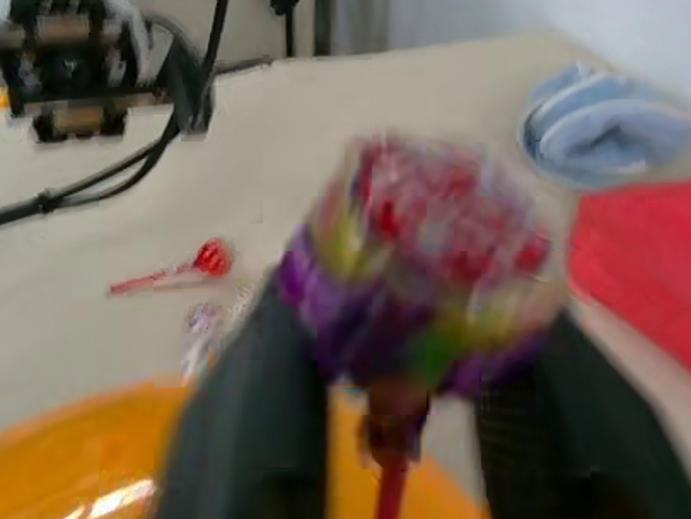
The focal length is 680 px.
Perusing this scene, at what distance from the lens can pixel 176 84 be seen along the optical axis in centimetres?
26.8

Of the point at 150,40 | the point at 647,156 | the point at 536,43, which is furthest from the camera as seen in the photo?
the point at 536,43

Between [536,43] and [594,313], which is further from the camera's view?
[536,43]

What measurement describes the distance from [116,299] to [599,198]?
362 millimetres

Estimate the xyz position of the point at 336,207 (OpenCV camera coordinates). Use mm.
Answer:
(-1, -5, 68)

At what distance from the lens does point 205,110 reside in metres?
0.28

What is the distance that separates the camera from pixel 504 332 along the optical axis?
0.215 ft

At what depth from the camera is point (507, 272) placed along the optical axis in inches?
2.53

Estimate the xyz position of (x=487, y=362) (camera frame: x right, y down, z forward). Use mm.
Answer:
(14, 10, 67)

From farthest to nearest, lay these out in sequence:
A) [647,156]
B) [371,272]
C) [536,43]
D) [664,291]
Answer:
1. [536,43]
2. [647,156]
3. [664,291]
4. [371,272]

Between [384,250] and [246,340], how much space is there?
0.02 meters

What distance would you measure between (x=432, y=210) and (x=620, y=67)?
797 mm

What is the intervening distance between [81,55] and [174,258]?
244 mm

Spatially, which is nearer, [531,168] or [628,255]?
[628,255]

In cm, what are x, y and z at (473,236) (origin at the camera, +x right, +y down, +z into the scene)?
(1.2, -0.2, 6.4)

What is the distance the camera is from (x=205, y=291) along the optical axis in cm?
46.6

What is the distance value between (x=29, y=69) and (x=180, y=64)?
5.6 centimetres

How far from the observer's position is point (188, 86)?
269 mm

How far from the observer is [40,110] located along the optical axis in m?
0.27

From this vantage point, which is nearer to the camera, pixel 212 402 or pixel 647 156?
pixel 212 402

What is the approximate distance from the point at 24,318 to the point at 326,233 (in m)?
0.43

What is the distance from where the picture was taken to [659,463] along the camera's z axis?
2.49 inches

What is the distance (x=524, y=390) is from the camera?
71 mm
